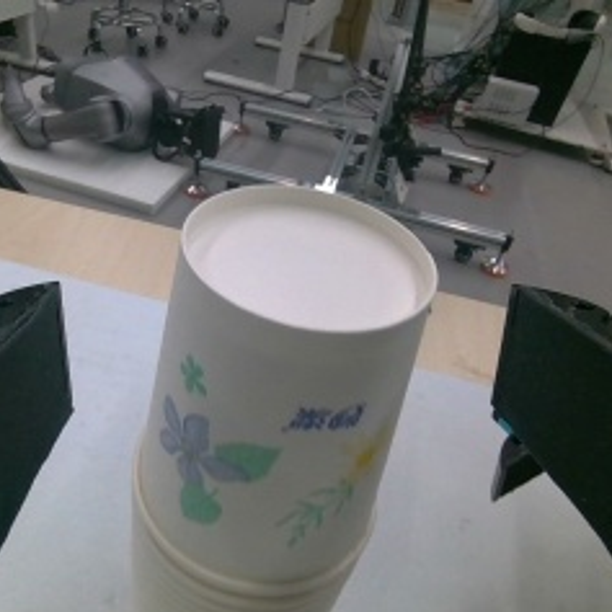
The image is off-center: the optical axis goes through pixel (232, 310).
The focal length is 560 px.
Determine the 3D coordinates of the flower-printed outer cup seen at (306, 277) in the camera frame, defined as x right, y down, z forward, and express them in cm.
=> 1.5, -0.7, 11.5
